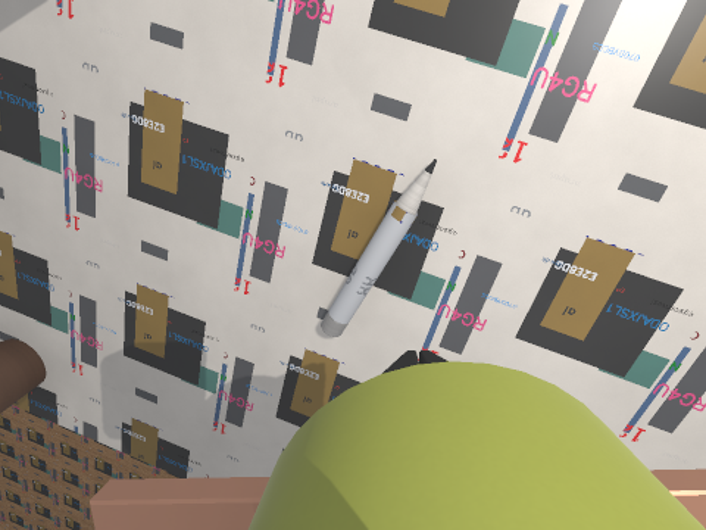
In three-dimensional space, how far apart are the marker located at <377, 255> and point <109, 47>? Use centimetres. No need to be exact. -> 23 cm.
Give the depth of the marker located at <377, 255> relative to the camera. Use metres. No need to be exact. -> 0.24 m.
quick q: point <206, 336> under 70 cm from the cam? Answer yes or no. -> Yes.
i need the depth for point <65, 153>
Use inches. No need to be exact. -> 12 in.
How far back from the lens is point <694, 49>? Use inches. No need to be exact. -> 7 in.
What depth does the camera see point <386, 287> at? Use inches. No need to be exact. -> 10 in.
